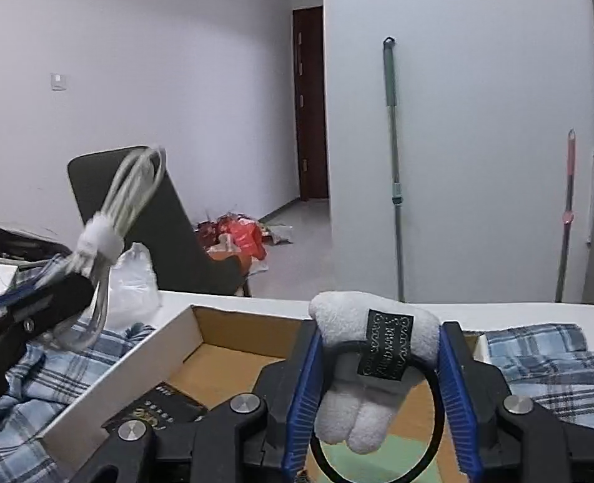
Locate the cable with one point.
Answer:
(118, 209)

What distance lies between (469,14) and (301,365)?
131.1 cm

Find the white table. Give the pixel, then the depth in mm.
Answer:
(565,315), 313 mm

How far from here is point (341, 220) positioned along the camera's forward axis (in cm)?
139.0

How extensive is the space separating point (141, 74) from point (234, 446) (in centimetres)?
241.1

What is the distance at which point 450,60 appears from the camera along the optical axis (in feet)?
3.540

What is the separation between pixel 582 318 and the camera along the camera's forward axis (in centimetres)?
30.2

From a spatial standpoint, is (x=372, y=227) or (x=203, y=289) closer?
(x=203, y=289)

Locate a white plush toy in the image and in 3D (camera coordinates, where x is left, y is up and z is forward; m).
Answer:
(371, 365), at (-0.021, -0.037, 0.107)

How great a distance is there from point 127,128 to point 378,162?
4.970ft

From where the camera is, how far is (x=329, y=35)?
1.210 m

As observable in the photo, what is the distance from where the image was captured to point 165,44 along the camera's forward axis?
7.092 feet

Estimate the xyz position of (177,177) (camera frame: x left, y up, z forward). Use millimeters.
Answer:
(816, 414, 2472)

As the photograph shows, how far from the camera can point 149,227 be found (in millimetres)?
937

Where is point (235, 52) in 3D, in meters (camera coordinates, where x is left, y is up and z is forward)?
(0.578, 1.559, 2.925)

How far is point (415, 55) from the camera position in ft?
3.676

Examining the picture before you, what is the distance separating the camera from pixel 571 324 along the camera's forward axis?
0.286 m

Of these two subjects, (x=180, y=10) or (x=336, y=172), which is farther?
(x=180, y=10)

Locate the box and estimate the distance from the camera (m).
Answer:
[228,359], 0.307 m

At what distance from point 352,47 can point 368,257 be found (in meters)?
0.755
